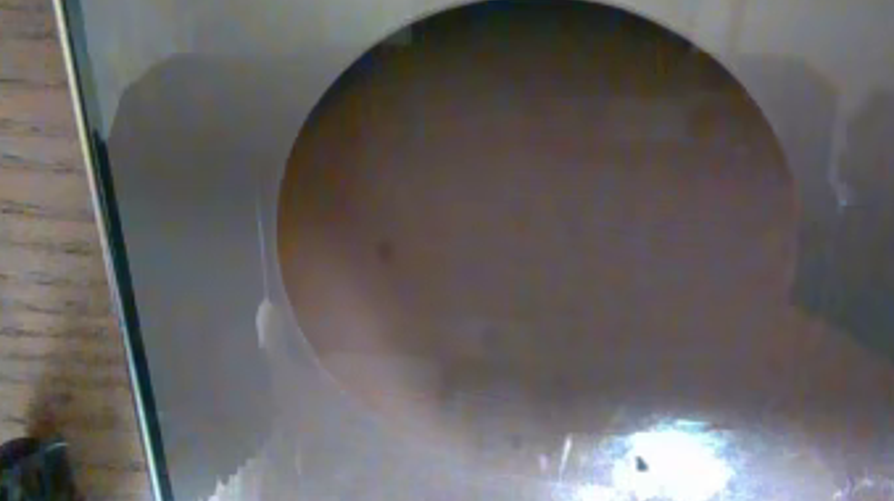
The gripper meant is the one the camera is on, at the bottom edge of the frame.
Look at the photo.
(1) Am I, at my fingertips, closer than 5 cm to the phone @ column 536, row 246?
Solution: yes
